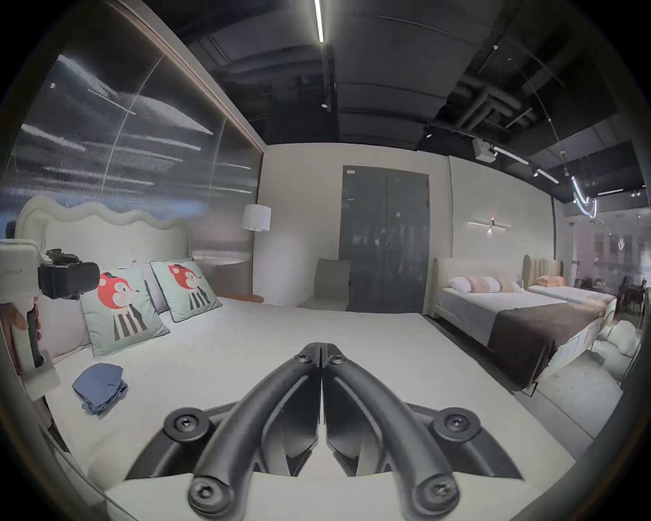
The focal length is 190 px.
Which is at a greater distance from the camera, the surface at <184, 265> or the surface at <476, 282>?
That's the surface at <476, 282>.
does the camera sit more than 4 metres from the surface at <339, 113>
(yes/no)
No.
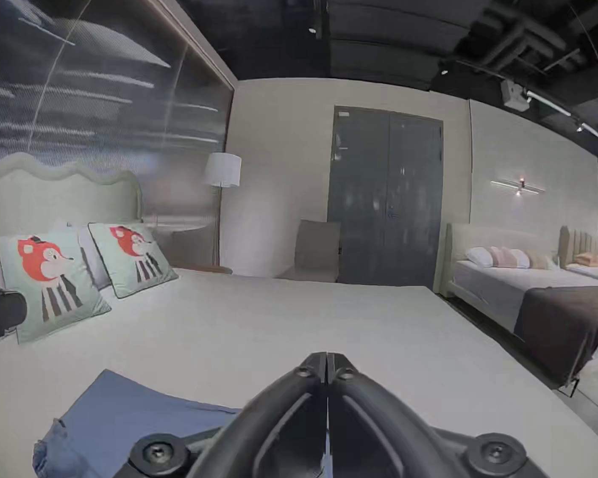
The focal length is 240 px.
Which is at a greater distance from the camera, the surface at <168, 194> or the surface at <407, 139>?
That's the surface at <407, 139>.
does the camera sit more than 1 metre from the surface at <385, 247>
(yes/no)
Yes.
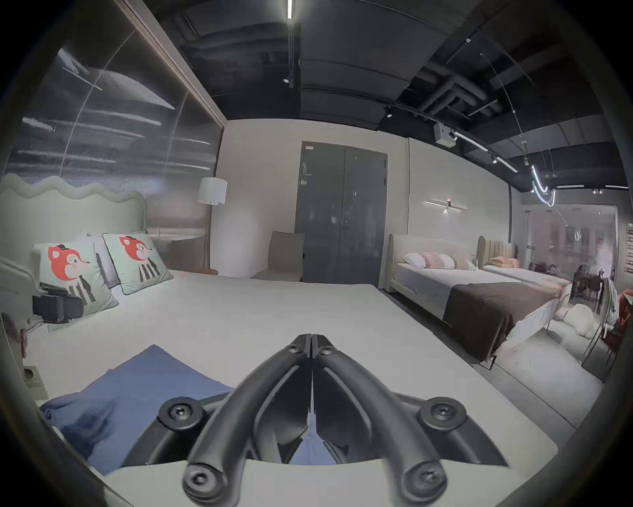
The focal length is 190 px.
Which is at a greater distance from the camera, the surface at <207, 316> or the surface at <301, 155>?
That's the surface at <301, 155>.
does the camera sit more than 1.9 metres from the surface at <205, 216>
(yes/no)
Yes.
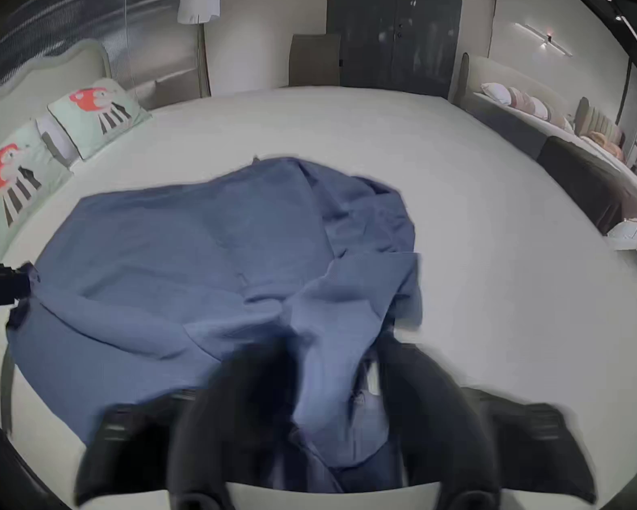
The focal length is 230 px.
Which is at a greater distance from the camera, the surface at <208, 262> or the surface at <446, 132>?
That's the surface at <446, 132>.
does the camera sit more than 0.9 metres from the surface at <275, 72>
(yes/no)
Yes.
